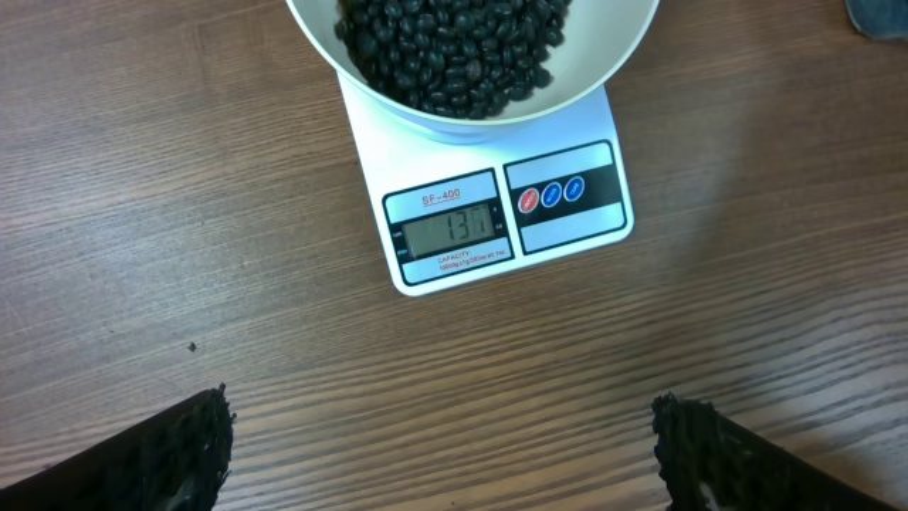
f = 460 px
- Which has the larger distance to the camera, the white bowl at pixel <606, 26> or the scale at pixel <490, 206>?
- The more distant is the scale.
